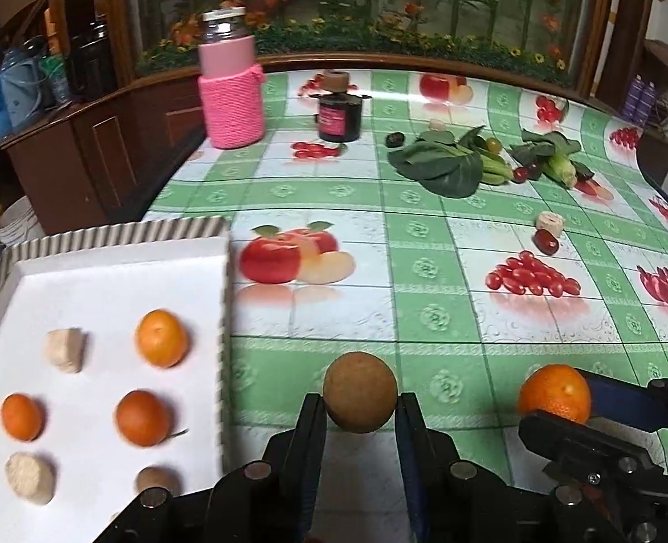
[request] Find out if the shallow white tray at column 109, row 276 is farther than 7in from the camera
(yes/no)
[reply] Yes.
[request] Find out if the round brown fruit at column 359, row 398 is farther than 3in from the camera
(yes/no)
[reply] Yes.
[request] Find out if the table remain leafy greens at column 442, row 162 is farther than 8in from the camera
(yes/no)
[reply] Yes.
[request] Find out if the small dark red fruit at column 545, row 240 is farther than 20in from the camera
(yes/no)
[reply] No.
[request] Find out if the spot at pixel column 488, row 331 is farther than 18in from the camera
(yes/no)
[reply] No.
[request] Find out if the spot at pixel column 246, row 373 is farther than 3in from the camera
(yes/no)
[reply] Yes.
